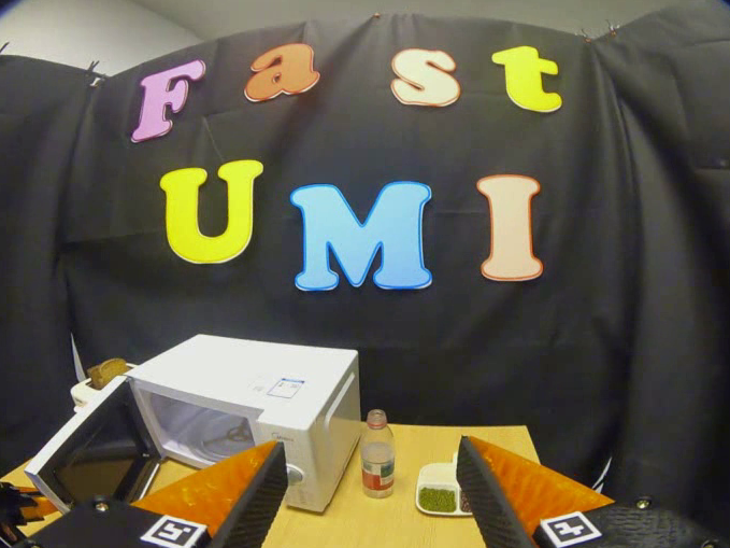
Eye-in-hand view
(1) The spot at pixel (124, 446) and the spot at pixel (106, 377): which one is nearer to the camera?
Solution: spot at pixel (124, 446)
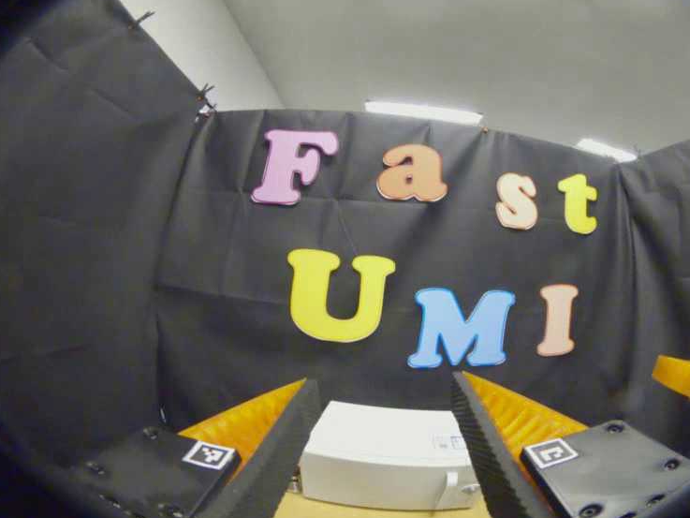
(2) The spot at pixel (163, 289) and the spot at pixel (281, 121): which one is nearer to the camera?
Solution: spot at pixel (163, 289)
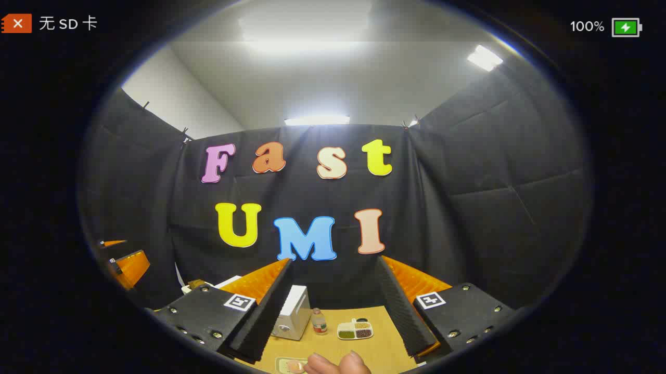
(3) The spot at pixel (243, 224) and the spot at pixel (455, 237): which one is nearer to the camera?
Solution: spot at pixel (455, 237)
